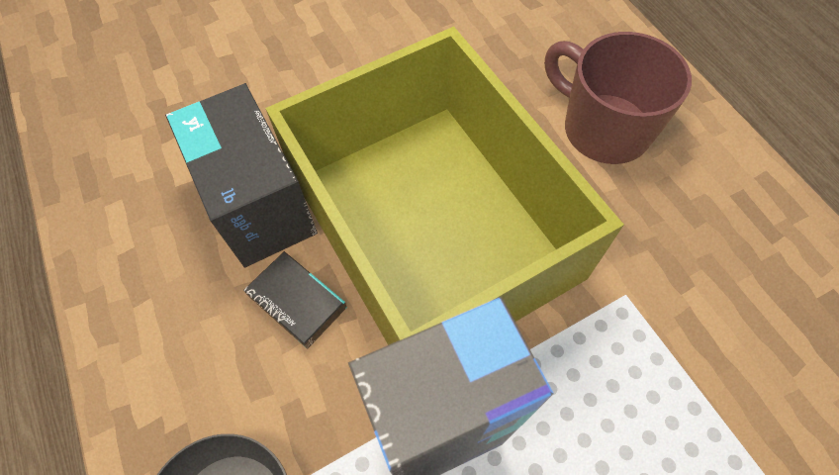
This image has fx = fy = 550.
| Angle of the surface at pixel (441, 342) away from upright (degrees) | 90° |
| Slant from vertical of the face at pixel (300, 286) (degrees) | 90° |
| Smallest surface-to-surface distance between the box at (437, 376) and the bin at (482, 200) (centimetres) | 1.5cm |
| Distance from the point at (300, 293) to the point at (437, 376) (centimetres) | 17.9cm |
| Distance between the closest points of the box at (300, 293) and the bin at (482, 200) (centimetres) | 1.1cm |
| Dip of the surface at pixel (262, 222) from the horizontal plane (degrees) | 90° |
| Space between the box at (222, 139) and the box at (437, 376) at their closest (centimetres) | 13.3cm |
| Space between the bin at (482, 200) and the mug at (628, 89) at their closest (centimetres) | 5.3cm |
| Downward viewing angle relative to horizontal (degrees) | 63° |
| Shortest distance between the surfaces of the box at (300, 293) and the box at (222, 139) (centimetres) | 0.7cm |
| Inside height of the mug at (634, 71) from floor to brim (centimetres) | 5.6cm |
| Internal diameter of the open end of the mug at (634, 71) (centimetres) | 6.8cm |
